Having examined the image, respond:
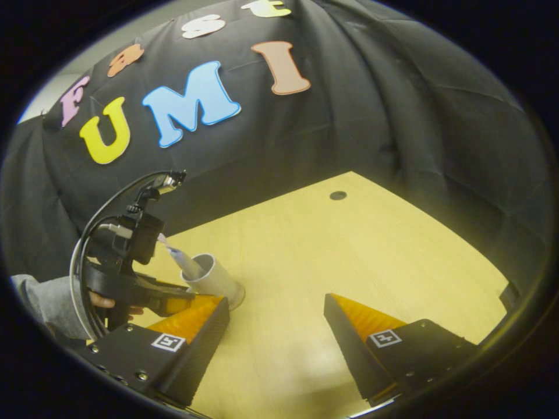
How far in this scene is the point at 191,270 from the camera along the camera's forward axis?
27.7 cm

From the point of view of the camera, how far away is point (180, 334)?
3.01 inches

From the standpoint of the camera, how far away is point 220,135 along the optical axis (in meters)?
0.631

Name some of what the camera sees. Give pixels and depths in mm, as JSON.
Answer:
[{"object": "cup", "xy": [211, 280], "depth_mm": 280}]

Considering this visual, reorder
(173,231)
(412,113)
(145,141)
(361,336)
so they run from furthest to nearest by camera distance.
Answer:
1. (173,231)
2. (145,141)
3. (412,113)
4. (361,336)

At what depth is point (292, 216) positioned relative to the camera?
558mm

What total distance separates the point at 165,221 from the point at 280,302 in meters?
0.693

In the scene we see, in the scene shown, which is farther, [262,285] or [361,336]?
[262,285]

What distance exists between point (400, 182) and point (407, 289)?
2.150ft

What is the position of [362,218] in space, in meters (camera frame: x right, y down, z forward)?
(0.211, 0.025, 0.444)

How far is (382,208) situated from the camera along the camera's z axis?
17.80 inches

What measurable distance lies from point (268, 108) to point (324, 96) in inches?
9.42

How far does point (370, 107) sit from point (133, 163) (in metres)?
1.032

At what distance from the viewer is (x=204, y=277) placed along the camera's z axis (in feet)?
0.900

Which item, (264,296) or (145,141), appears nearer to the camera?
(264,296)

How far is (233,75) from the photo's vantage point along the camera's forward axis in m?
0.523

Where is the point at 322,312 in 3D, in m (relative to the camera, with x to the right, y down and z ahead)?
(0.073, 0.192, 0.260)

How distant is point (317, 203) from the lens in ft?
1.902
